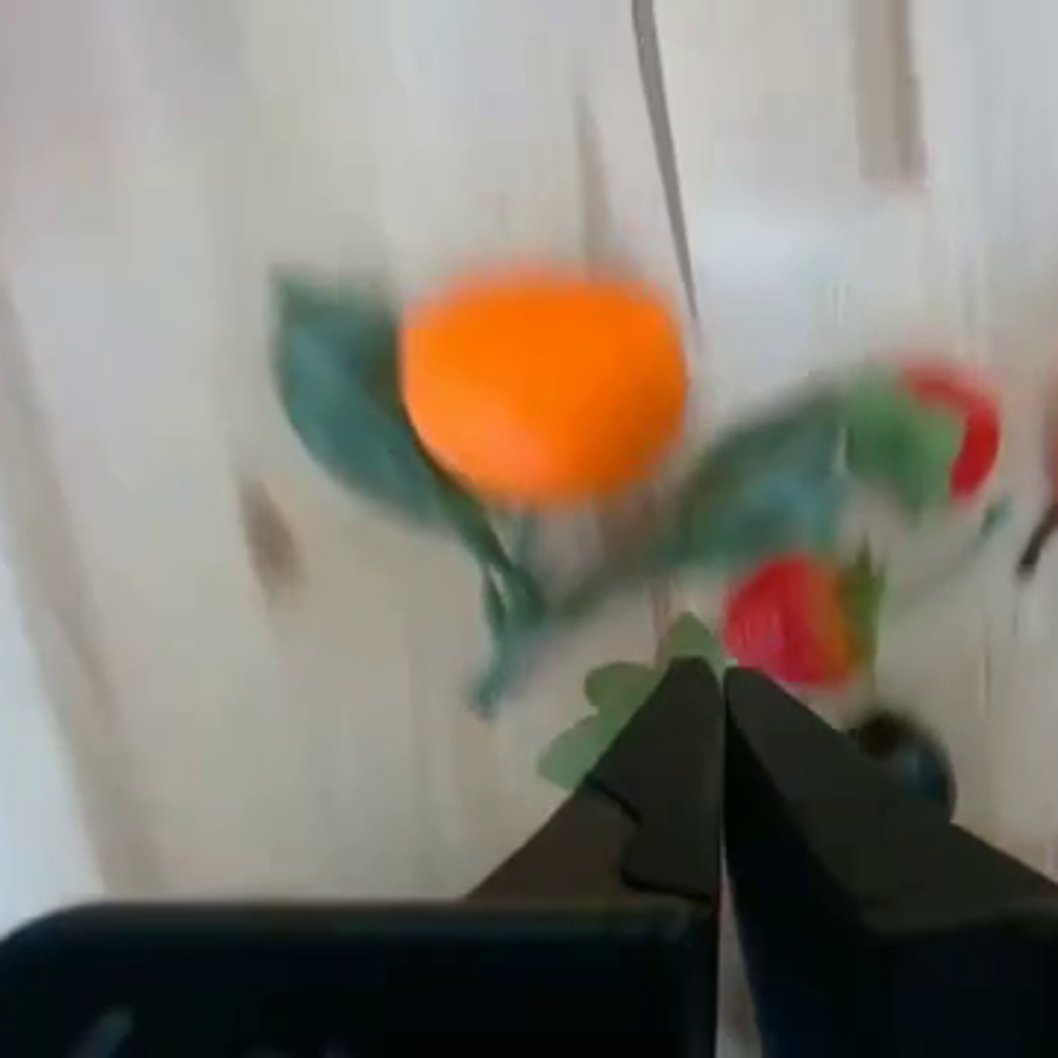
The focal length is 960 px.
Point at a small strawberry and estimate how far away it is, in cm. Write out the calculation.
Pixel: (806, 603)
Edges: (727, 618), (874, 618)
Span in the image = 874 - 727 = 147 px
Real span: about 2.7 cm
Depth = focal length * real span / span in the image = 960 * 2.7 / 147 = 17.6 cm
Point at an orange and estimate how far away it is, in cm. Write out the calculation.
Pixel: (545, 357)
Edges: (404, 389), (686, 389)
Span in the image = 686 - 404 = 282 px
Real span: about 4.2 cm
Depth = focal length * real span / span in the image = 960 * 4.2 / 282 = 14.3 cm
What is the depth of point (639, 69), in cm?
16.0
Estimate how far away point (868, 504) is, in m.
0.17
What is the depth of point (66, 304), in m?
0.16
